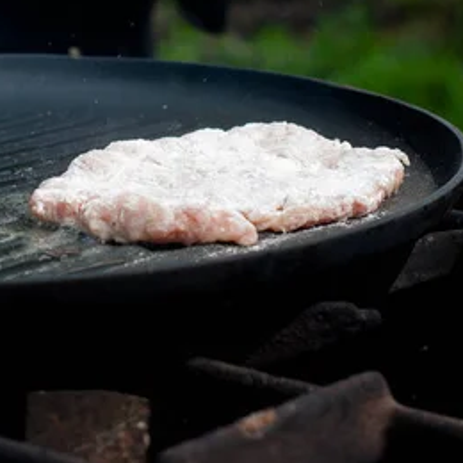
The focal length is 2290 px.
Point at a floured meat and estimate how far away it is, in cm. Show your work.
Pixel: (219, 184)
Endpoints: (31, 198), (405, 170)
Span in pixels = √((405 − 31)² + (198 − 170)²) = 375 px
Actual span ≈ 12.0 cm
Depth = focal length × actual span ÷ span in pixels = 2290 × 12.0 ÷ 375 = 73.3 cm
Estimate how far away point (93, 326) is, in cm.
67.8
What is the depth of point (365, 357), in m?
0.713
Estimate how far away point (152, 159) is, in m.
0.753
